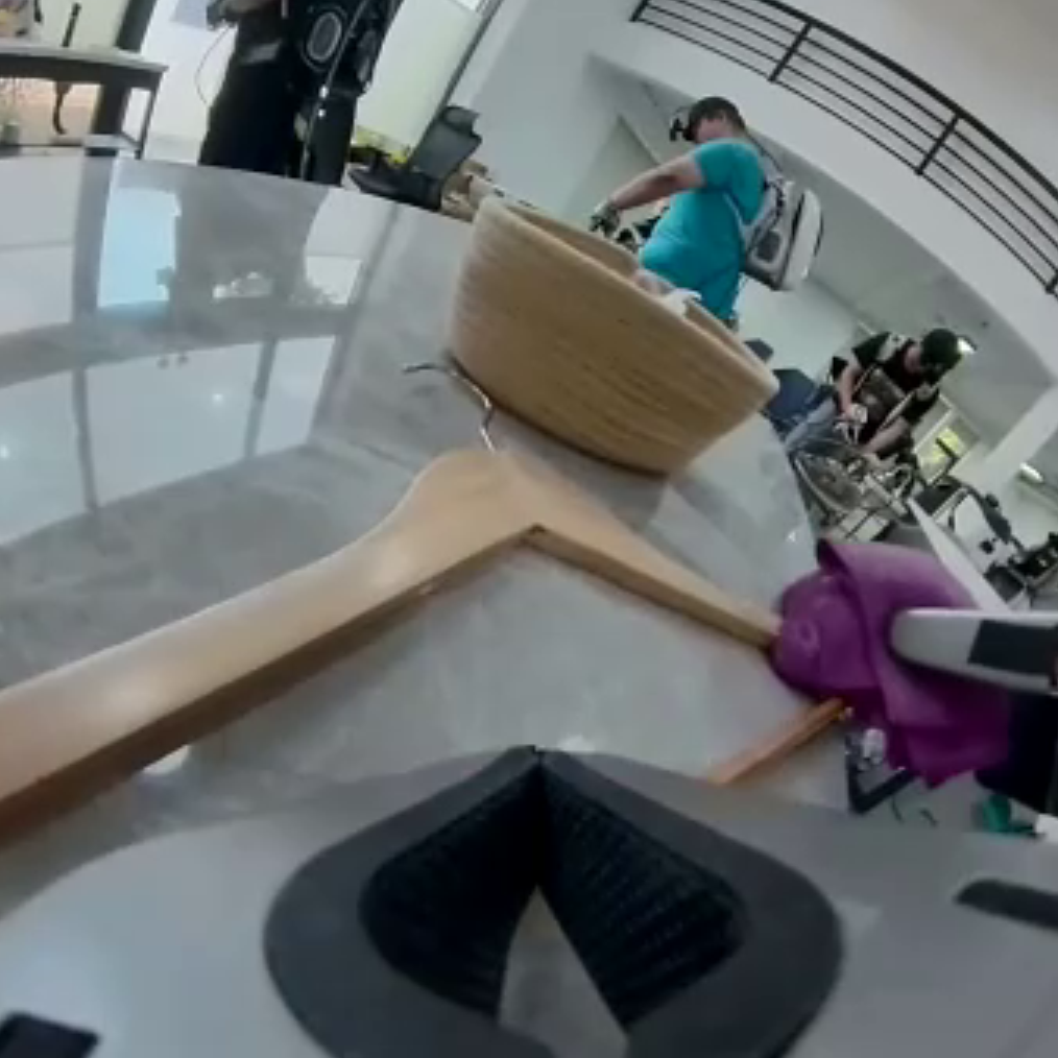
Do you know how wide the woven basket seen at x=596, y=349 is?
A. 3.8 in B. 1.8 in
A
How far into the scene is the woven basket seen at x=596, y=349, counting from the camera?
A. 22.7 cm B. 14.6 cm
A
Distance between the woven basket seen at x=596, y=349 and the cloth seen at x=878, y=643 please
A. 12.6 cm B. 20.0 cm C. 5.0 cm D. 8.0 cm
B
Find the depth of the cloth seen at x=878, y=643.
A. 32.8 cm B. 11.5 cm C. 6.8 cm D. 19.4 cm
D
